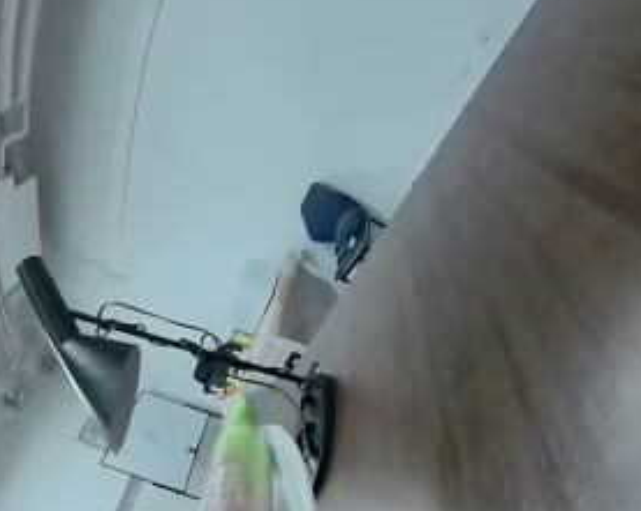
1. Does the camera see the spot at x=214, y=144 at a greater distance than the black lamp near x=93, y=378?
Yes.
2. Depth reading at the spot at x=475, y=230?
0.34 m.
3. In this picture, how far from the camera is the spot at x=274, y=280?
2.54 m.
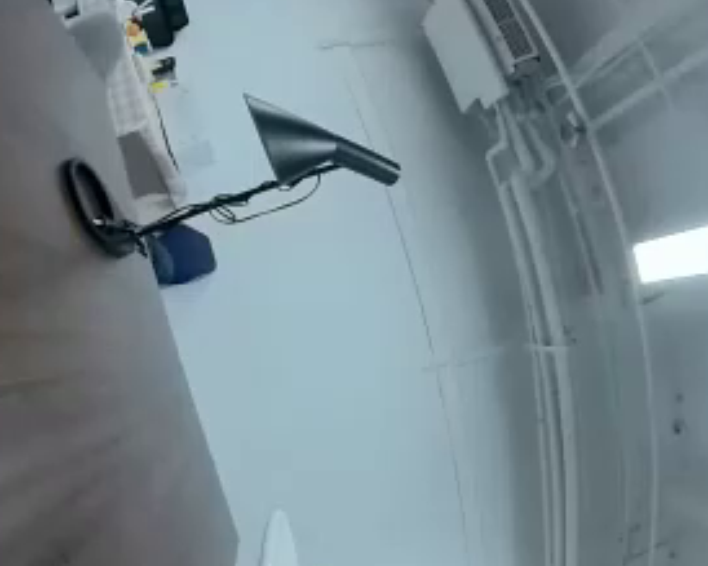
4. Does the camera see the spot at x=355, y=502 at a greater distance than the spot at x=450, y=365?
No.
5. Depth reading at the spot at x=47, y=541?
0.18 m.
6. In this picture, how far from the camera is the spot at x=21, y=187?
0.34 m.
